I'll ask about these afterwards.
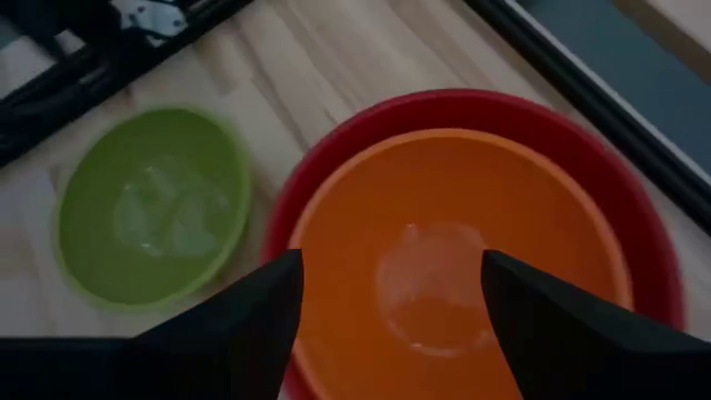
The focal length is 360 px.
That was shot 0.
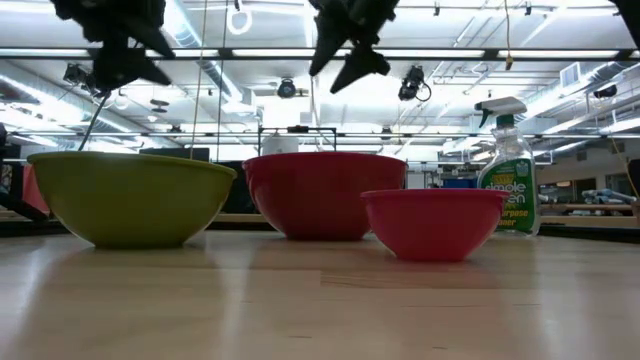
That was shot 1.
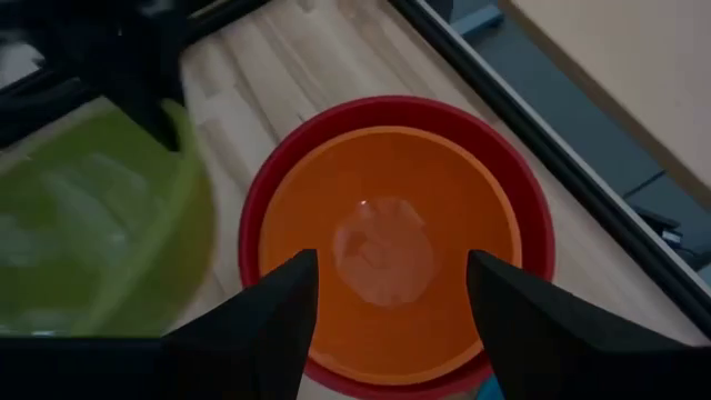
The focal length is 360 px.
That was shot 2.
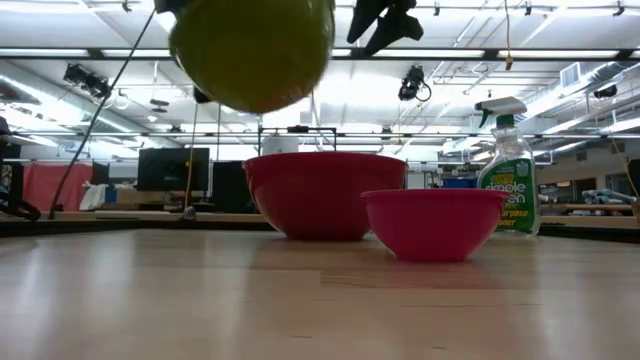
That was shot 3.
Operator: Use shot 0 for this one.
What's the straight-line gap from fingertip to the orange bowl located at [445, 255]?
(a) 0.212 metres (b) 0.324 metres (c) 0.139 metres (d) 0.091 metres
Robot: a
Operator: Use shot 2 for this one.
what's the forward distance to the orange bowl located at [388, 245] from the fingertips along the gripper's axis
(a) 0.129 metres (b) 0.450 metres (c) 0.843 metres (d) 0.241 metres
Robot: d
